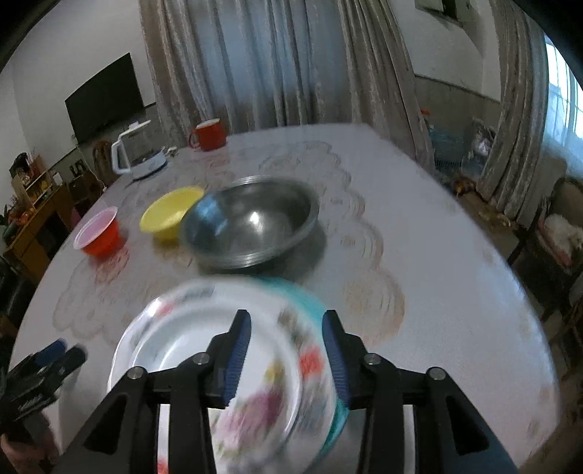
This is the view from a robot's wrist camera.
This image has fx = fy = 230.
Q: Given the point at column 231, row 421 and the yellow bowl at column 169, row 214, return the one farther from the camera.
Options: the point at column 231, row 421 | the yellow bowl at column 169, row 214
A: the yellow bowl at column 169, row 214
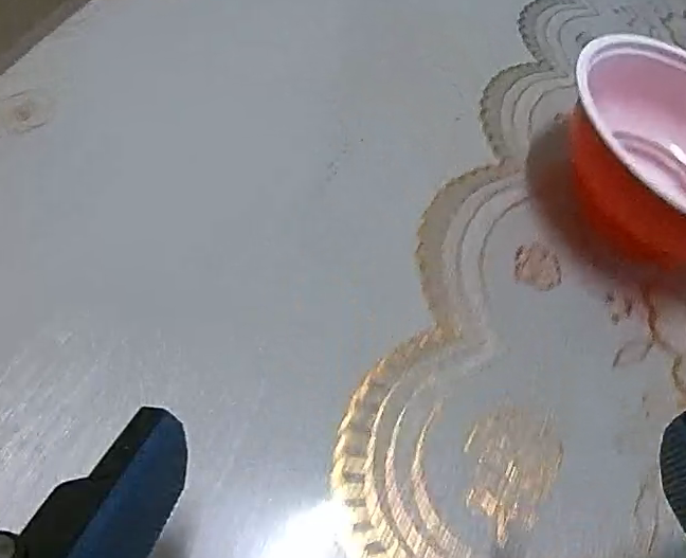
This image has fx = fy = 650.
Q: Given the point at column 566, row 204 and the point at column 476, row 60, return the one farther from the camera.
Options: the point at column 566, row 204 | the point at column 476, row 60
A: the point at column 476, row 60
